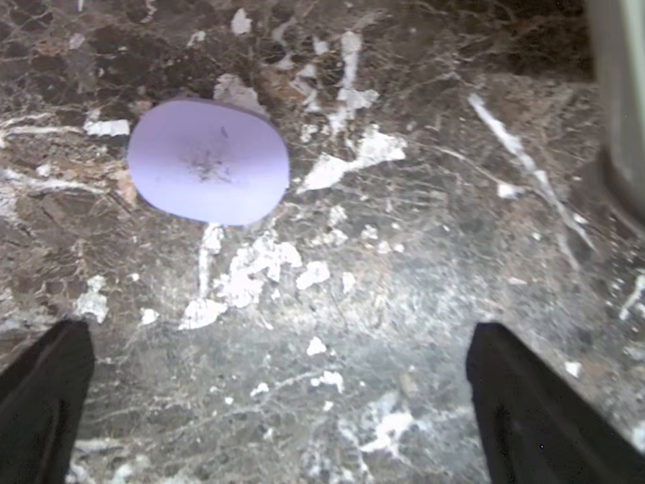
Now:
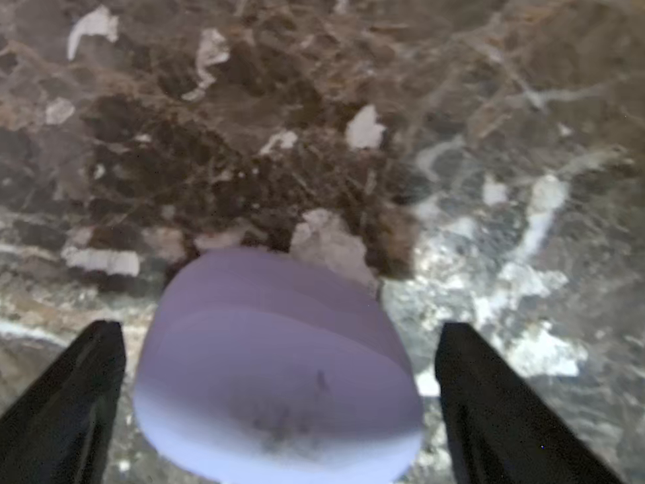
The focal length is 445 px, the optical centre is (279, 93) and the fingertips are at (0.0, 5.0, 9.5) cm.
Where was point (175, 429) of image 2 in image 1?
[153, 177]
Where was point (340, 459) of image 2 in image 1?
[243, 179]
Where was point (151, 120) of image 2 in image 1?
[125, 37]
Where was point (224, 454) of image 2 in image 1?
[180, 185]
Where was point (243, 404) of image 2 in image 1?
[185, 153]
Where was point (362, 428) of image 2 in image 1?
[250, 158]
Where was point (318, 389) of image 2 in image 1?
[223, 137]
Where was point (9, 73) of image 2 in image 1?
[49, 24]
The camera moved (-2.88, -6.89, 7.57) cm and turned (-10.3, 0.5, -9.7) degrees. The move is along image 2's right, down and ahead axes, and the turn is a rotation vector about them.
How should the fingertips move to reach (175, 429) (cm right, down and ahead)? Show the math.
Same point in image 1: (153, 177)
Lens distortion: small
Without the rotation = (153, 177) rotated by (10.3, -0.5, 9.7) degrees = (145, 74)
Parallax in y = 74 - 429 = -355 px
Pixels from centre = 74 - 93 = -19 px
Depth = (focal length * move down - pixels from centre * move ahead) / parallax = (445 * (-6.89) - (-19) * 7.57) / (-355) = (-3066.05 - (-143.83)) / (-355) = -2922.22 / (-355) = 8.2 cm
Right of the camera ≈ -1.9 cm
Down from the camera ≈ 5.8 cm
Offset = (right, down, depth) - fingertips = (-1.9, 5.8, 8.2) - (0.0, 5.0, 9.5) = (-1.9, 0.8, -1.3) cm
Would the fingertips close on that exact spot? yes
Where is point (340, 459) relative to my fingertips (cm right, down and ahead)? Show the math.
Same point in image 1: (243, 179)
Lens distortion: small
Without the rotation = (243, 179) rotated by (10.3, -0.5, 9.7) degrees = (233, 91)
Parallax in y = 91 - 459 = -368 px
Pixels from centre = 91 - 93 = -2 px
Depth = (focal length * move down - pixels from centre * move ahead) / parallax = (445 * (-6.89) - (-2) * 7.57) / (-368) = (-3066.05 - (-15.14)) / (-368) = -3050.91 / (-368) = 8.3 cm
Right of the camera ≈ 1.2 cm
Down from the camera ≈ 6.4 cm
Offset = (right, down, depth) - fingertips = (1.2, 6.4, 8.3) - (0.0, 5.0, 9.5) = (1.2, 1.4, -1.2) cm
Would the fingertips close on that exact spot? yes
